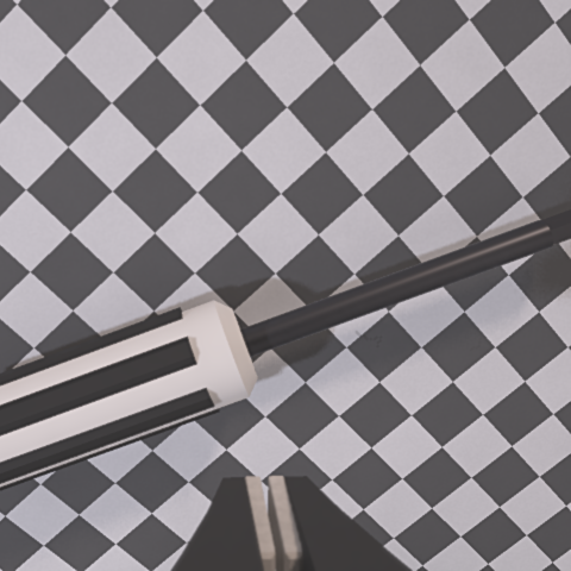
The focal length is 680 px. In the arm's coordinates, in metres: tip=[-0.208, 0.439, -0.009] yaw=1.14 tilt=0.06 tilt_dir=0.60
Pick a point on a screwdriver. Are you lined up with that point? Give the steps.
Screwdriver: at (169, 370)
Going straight down, the gripper lands at: (224, 357)
Gap right in the picture ≈ -0.010 m
Gap up in the picture ≈ -0.001 m
Picture right, in the arm's axes = (cos(yaw), sin(yaw)) = (cos(1.14), sin(1.14)) = (0.418, 0.909)
Picture up, in the arm's axes = (-sin(yaw), cos(yaw)) = (-0.909, 0.418)
Move = gap right × picture right + gap up × picture up = -0.010 × (0.418, 0.909) + (-0.001) × (-0.909, 0.418) = (-0.003, -0.010) m
New position = tip + move = (-0.208, 0.439) + (-0.003, -0.010) = (-0.211, 0.429) m
Distance to move = √((-0.003)² + (-0.010)²) = 0.010 m
Lined up (within 0.02 m)? 0.010 < 0.02, so yes
